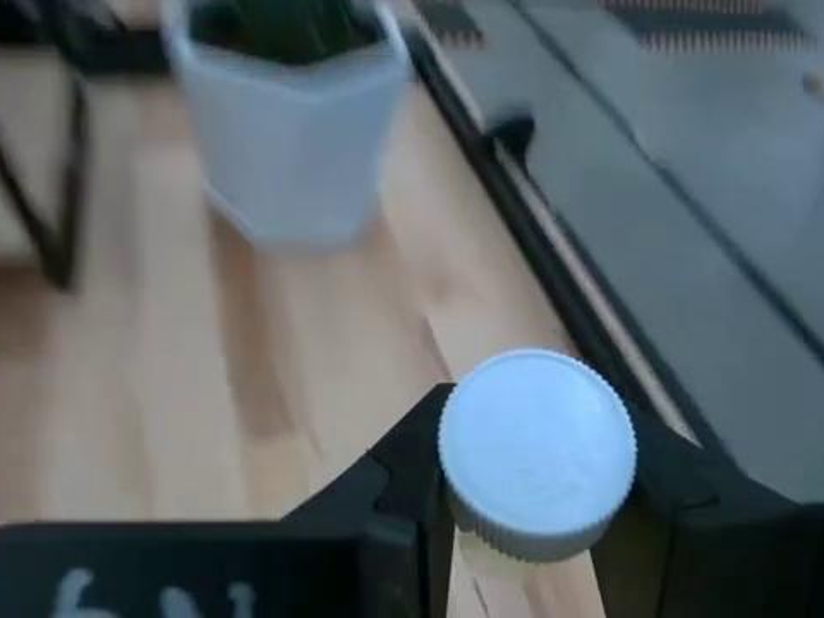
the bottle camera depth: 6.9 cm
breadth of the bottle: 2.5 cm
